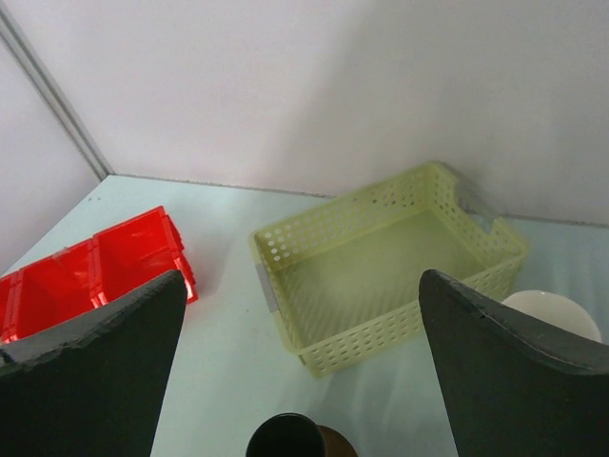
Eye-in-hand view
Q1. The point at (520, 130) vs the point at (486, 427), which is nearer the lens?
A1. the point at (486, 427)

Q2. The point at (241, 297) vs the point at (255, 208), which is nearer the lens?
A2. the point at (241, 297)

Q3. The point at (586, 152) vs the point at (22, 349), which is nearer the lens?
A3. the point at (22, 349)

